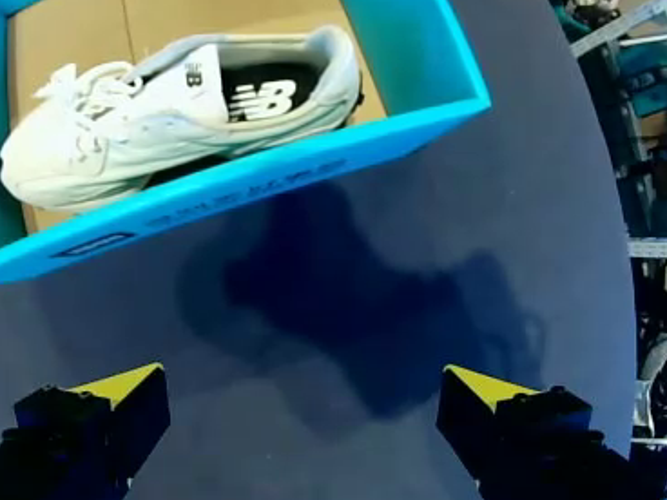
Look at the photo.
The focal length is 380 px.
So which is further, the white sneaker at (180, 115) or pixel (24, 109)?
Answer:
Pixel (24, 109), it's more distant.
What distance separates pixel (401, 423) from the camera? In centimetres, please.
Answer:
Somewhere near 35.0 centimetres.
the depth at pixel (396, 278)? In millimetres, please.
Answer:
About 344 millimetres from the camera.
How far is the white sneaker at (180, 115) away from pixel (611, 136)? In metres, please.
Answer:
About 1.421 metres.
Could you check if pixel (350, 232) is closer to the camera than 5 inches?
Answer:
no
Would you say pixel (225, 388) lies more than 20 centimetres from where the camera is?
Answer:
yes
